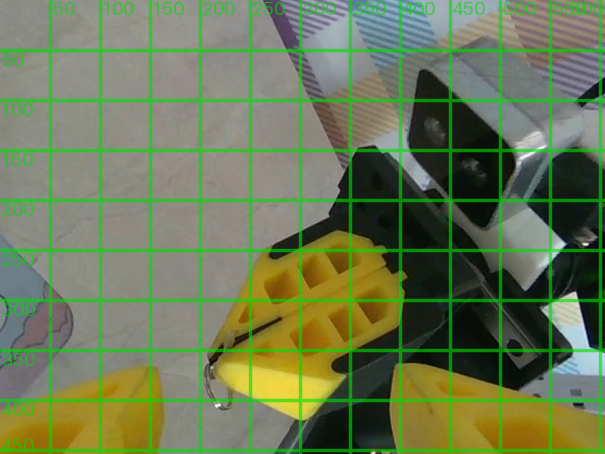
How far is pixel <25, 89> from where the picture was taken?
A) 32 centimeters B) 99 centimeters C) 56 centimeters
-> A) 32 centimeters
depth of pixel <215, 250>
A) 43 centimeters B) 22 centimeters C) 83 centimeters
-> A) 43 centimeters
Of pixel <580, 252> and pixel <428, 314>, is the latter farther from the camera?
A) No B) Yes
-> A) No
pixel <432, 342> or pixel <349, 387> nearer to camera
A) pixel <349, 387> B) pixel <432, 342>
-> A) pixel <349, 387>
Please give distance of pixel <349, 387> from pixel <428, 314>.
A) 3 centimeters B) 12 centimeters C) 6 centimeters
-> A) 3 centimeters
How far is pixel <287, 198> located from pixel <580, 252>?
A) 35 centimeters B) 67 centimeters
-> A) 35 centimeters
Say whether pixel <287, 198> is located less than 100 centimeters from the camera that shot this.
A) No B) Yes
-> B) Yes
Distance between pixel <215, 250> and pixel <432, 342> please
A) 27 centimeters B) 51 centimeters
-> A) 27 centimeters
